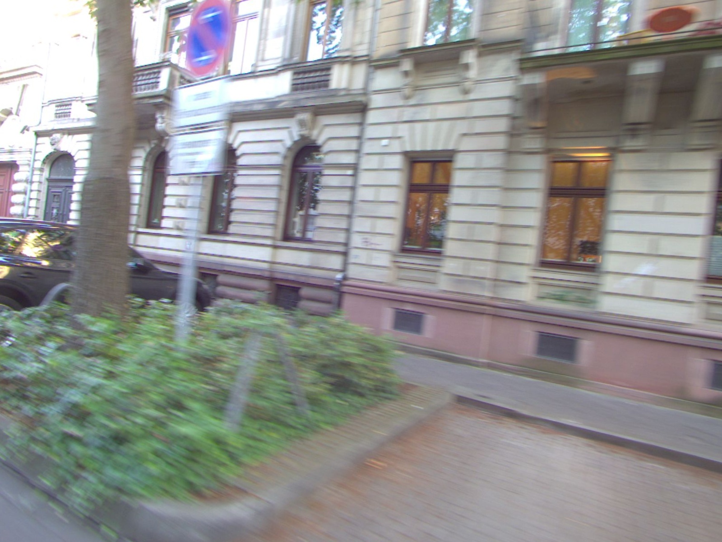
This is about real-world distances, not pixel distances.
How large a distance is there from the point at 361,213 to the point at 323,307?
2.07 m

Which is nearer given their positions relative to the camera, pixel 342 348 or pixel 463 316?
pixel 342 348

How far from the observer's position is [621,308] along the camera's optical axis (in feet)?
22.8

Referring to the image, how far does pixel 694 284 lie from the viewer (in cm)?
658

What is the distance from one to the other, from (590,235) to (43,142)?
18.0 m

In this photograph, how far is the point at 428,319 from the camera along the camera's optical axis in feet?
27.0

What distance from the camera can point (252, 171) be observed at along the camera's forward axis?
1073cm

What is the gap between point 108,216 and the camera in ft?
13.1

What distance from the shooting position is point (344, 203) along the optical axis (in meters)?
9.49

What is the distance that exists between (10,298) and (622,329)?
28.0 ft

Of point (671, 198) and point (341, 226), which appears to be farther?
point (341, 226)

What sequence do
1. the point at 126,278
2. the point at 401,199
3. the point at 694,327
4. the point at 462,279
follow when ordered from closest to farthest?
the point at 126,278
the point at 694,327
the point at 462,279
the point at 401,199

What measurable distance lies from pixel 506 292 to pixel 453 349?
1.32 metres

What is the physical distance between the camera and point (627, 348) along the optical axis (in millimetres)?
6820

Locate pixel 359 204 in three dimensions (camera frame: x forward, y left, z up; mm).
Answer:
(9173, 26, 1303)

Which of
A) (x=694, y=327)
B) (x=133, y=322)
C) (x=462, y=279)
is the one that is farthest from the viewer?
(x=462, y=279)

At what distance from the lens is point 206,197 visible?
3134 mm

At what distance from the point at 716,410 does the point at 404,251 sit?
5.37 meters

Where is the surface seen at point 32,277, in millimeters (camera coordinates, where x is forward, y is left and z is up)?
(5509, 4143, -79)

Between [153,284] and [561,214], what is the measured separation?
1087 centimetres

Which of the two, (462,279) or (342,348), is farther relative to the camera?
(462,279)

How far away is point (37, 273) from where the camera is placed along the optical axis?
5.52m

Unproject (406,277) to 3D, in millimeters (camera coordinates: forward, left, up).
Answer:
(8660, -875, -122)
